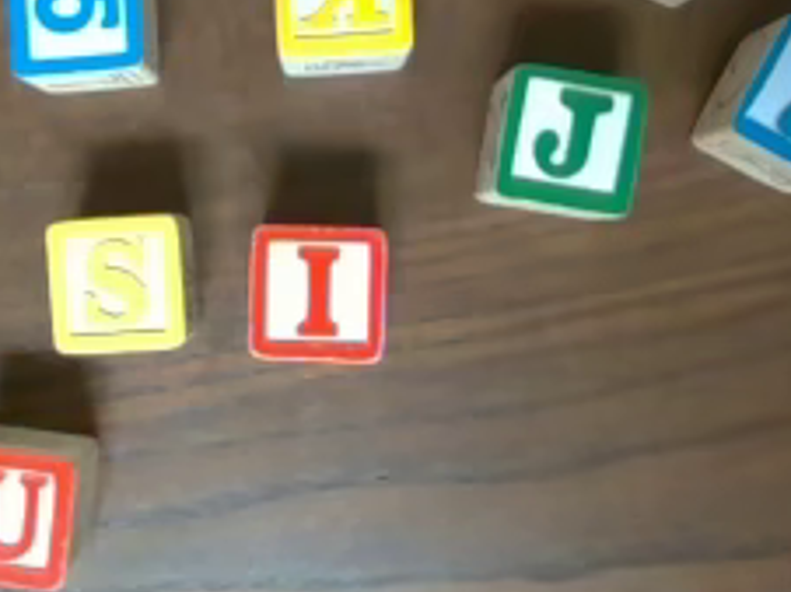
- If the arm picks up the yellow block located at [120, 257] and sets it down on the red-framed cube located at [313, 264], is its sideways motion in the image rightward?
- yes
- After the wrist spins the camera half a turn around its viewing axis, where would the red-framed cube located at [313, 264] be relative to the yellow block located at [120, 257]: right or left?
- left
